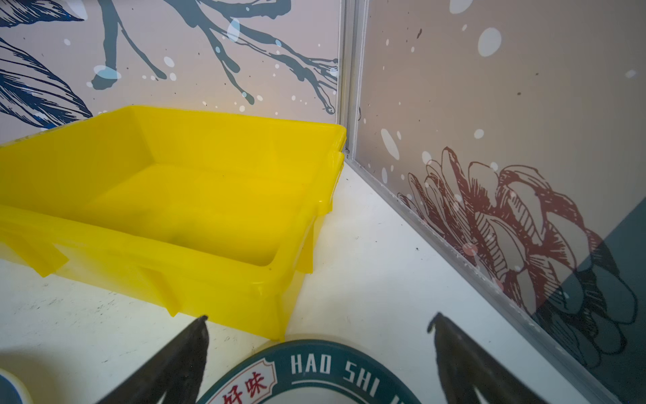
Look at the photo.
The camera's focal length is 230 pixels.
**How far back from the lens is the spot at pixel 85,295? Answer in a sentence.**
Seen from the camera, the spot at pixel 85,295 lies at a depth of 22.3 centimeters.

**How far from the camera would you say the spot at pixel 215,106 is? Answer in a sentence.**
The spot at pixel 215,106 appears at a camera distance of 42.3 centimeters.

**More than 9 centimeters between the camera and the spot at pixel 578,32?**
Yes

**which is deeper the spot at pixel 587,253 or the spot at pixel 219,381
Answer in a sentence.**
Out of the spot at pixel 587,253 and the spot at pixel 219,381, the one further from the camera is the spot at pixel 587,253.

**Which of the spot at pixel 78,55 and the spot at pixel 367,330 is at the front, depth-wise? Answer in a sentence.**
Between the spot at pixel 78,55 and the spot at pixel 367,330, the one more in the foreground is the spot at pixel 367,330.

